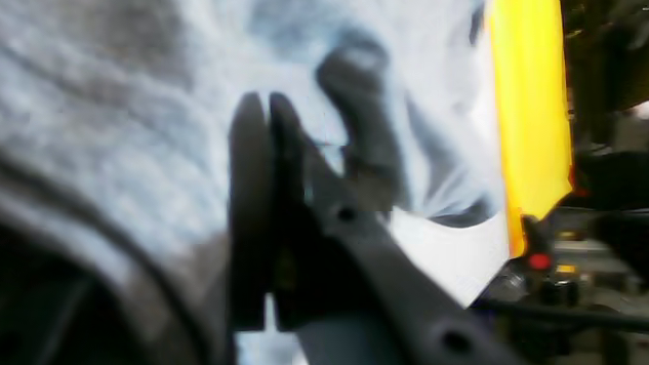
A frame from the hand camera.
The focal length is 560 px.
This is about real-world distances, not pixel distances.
### How far is pixel (x=444, y=338) to pixel (x=292, y=63)?
It comes to 18.5 centimetres.

### Find which of pixel (x=444, y=338) and pixel (x=590, y=1) lies farther from the camera.
Pixel (x=590, y=1) is deeper.

### Guess how far pixel (x=407, y=28) is from the lens.
Roughly 31.7 centimetres.

### closer to camera: pixel (x=292, y=63) or pixel (x=457, y=351)?
Should be pixel (x=457, y=351).

### Work out whether pixel (x=251, y=21) or pixel (x=639, y=133) is the more distant one.
I'd go with pixel (x=639, y=133).

### Quick check: how far is pixel (x=251, y=21) from pixel (x=639, y=133)?
Best guess: 186.3 centimetres.

### So how far is pixel (x=457, y=351) from pixel (x=407, y=28)?
27.1 centimetres

